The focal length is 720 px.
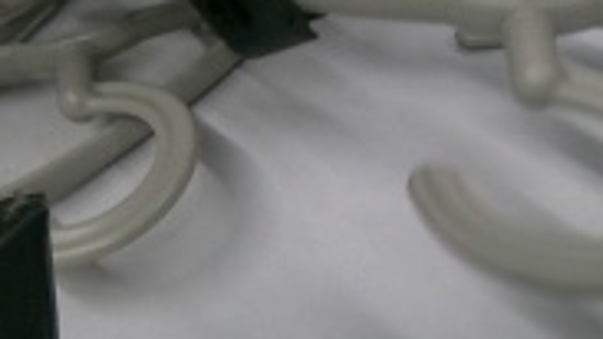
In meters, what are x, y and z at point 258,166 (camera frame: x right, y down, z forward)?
(-0.013, -0.001, 0.220)

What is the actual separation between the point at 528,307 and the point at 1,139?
176mm

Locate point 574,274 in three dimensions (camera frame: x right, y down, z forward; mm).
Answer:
(69, 27, 179)

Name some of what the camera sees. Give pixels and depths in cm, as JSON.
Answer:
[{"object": "hook", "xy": [588, 261], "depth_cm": 18.1}]

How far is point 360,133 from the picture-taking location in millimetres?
223

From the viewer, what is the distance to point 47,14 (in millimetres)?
284

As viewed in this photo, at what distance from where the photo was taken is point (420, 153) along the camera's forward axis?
214mm

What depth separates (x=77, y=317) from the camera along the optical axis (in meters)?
0.194

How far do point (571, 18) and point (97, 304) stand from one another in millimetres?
169

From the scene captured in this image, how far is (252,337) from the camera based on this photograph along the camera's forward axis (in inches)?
7.22

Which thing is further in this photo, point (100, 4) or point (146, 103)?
point (100, 4)

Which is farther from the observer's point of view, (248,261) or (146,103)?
(146,103)

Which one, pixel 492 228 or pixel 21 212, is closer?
pixel 21 212

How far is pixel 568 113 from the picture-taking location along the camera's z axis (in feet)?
0.707

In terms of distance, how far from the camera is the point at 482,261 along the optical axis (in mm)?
187

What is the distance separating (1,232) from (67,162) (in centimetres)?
14.7

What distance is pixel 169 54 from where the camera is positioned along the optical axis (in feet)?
0.849

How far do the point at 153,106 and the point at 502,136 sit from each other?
106 mm
